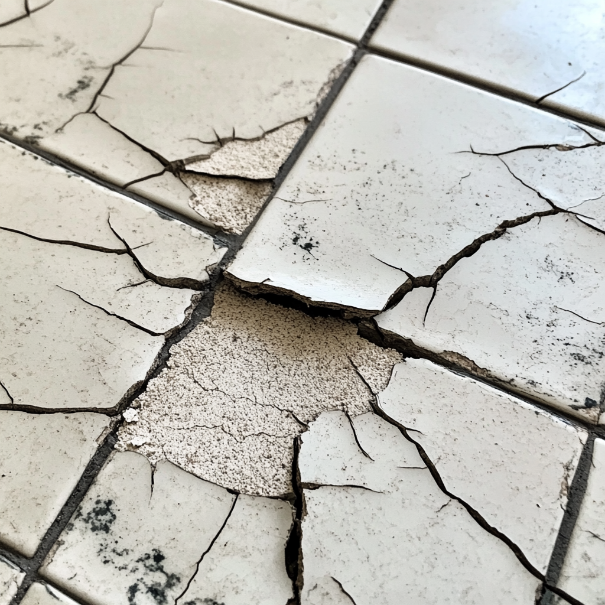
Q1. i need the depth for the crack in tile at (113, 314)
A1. 15.1 in.

